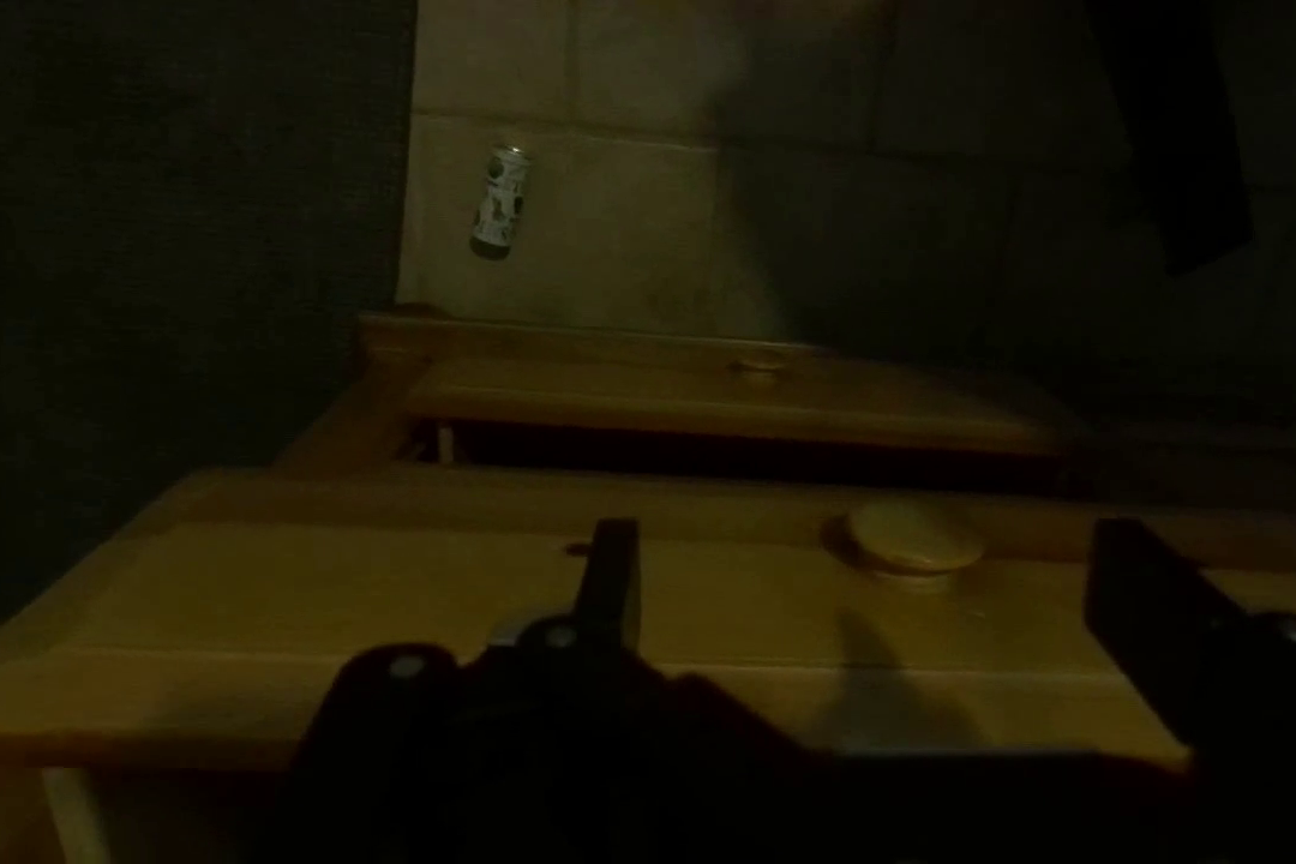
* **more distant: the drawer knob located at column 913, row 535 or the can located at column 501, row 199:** can
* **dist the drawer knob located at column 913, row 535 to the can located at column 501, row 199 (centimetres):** 65.9
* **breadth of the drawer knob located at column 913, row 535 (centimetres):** 4.0
